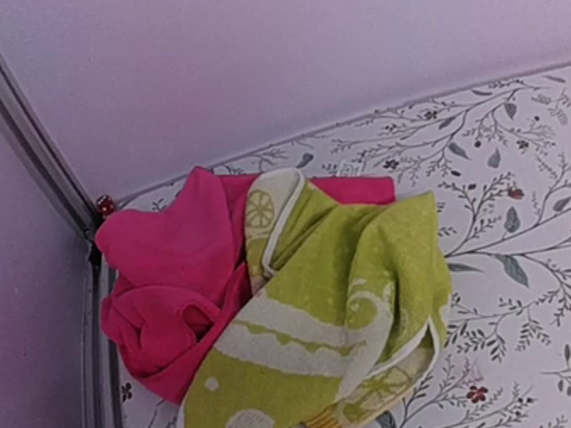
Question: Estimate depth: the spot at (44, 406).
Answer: The distance from the camera to the spot at (44, 406) is 350 mm.

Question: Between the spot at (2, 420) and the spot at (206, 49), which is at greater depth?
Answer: As for the spot at (2, 420) and the spot at (206, 49), the farther away is the spot at (206, 49).

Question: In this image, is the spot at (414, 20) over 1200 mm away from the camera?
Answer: no

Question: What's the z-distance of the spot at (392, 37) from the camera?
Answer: Relative to the camera, the spot at (392, 37) sits at a depth of 493 mm.

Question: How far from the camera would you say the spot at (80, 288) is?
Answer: In camera coordinates, the spot at (80, 288) has a depth of 499 mm.

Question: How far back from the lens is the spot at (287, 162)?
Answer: In camera coordinates, the spot at (287, 162) has a depth of 506 mm.

